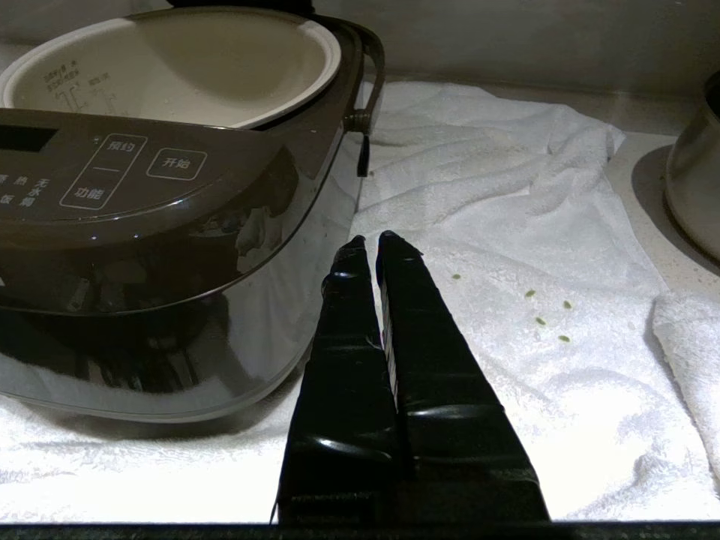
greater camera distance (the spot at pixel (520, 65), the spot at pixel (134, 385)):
The spot at pixel (520, 65).
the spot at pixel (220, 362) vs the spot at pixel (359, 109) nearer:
The spot at pixel (220, 362).
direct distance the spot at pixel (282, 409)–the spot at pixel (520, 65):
536 mm.
